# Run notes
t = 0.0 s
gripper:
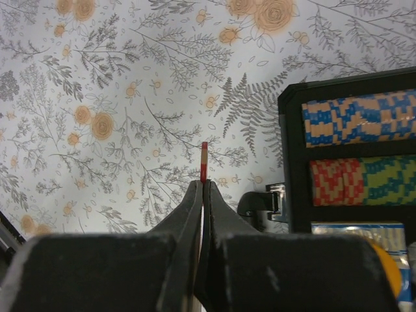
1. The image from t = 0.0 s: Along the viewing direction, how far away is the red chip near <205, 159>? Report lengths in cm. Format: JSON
{"value_cm": 14.4}
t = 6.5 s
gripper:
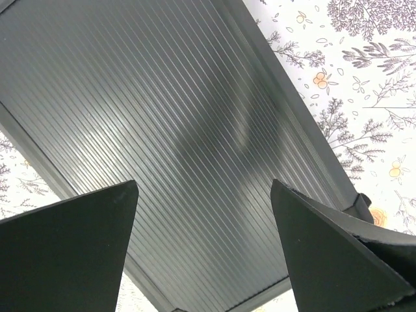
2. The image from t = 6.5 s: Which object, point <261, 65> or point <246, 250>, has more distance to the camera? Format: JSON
{"value": "point <246, 250>"}
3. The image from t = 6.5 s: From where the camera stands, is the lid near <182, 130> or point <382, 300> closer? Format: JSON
{"value": "point <382, 300>"}
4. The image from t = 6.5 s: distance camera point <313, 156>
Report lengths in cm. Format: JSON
{"value_cm": 19.5}
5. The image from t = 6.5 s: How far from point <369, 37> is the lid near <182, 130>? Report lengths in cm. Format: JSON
{"value_cm": 22.8}
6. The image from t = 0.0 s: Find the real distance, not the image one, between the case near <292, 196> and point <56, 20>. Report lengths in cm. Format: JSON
{"value_cm": 43.1}
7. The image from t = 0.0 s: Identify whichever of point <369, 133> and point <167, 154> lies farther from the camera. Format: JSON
{"value": "point <167, 154>"}
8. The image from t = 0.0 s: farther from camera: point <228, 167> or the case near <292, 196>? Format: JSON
{"value": "point <228, 167>"}
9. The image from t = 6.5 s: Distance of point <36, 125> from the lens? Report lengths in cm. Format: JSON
{"value_cm": 19.6}
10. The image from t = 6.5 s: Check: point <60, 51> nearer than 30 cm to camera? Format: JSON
{"value": true}
